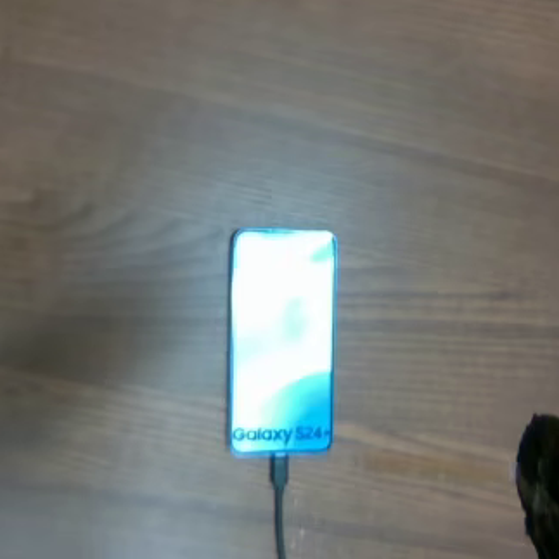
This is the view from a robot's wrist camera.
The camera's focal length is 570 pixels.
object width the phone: 75 millimetres.
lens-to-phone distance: 401 millimetres.
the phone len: 158 millimetres.
